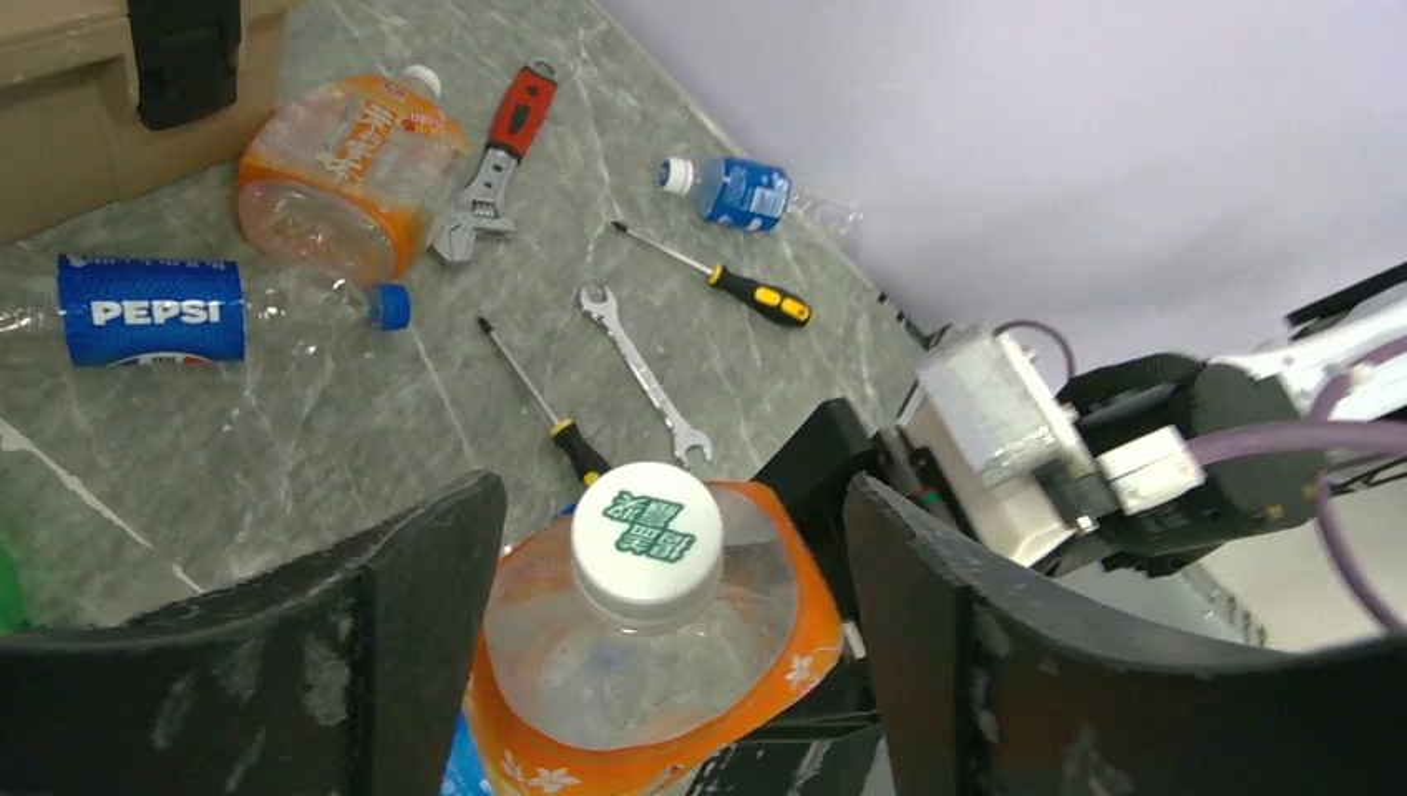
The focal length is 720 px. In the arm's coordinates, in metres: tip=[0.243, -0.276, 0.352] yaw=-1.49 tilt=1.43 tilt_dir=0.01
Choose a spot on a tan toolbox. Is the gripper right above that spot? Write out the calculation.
Tan toolbox: pixel (138, 78)
Where the gripper would land: (401, 689)
Error right in the picture ≈ -0.192 m
Error up in the picture ≈ 0.232 m
Picture right, in the arm's axes = (cos(yaw), sin(yaw)) = (cos(-1.49), sin(-1.49)) = (0.081, -0.997)
Picture up, in the arm's axes = (-sin(yaw), cos(yaw)) = (0.997, 0.081)
Move = error right · picture right + error up · picture up = -0.192 · (0.081, -0.997) + 0.232 · (0.997, 0.081) = (0.216, 0.210) m
Target = tip + move = (0.243, -0.276) + (0.216, 0.210) = (0.459, -0.066) m
Distance to move = √(0.216² + 0.210²) = 0.301 m
Lined up (within 0.02 m)? 0.301 ≥ 0.02, so no
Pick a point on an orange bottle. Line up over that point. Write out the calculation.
Orange bottle: pixel (354, 165)
Where the gripper would land: (401, 689)
Error right in the picture ≈ -0.106 m
Error up in the picture ≈ 0.305 m
Picture right, in the arm's axes = (cos(yaw), sin(yaw)) = (cos(-1.49), sin(-1.49)) = (0.081, -0.997)
Picture up, in the arm's axes = (-sin(yaw), cos(yaw)) = (0.997, 0.081)
Move = error right · picture right + error up · picture up = -0.106 · (0.081, -0.997) + 0.305 · (0.997, 0.081) = (0.295, 0.130) m
Target = tip + move = (0.243, -0.276) + (0.295, 0.130) = (0.538, -0.146) m
Distance to move = √(0.295² + 0.130²) = 0.322 m
Lined up already (within 0.02 m)? 0.322 ≥ 0.02, so no
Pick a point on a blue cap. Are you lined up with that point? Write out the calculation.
Blue cap: pixel (389, 314)
Where the gripper would land: (401, 689)
Error right in the picture ≈ -0.060 m
Error up in the picture ≈ 0.216 m
Picture right, in the arm's axes = (cos(yaw), sin(yaw)) = (cos(-1.49), sin(-1.49)) = (0.081, -0.997)
Picture up, in the arm's axes = (-sin(yaw), cos(yaw)) = (0.997, 0.081)
Move = error right · picture right + error up · picture up = -0.060 · (0.081, -0.997) + 0.216 · (0.997, 0.081) = (0.210, 0.077) m
Target = tip + move = (0.243, -0.276) + (0.210, 0.077) = (0.453, -0.199) m
Distance to move = √(0.210² + 0.077²) = 0.224 m
Lined up (within 0.02 m)? 0.224 ≥ 0.02, so no
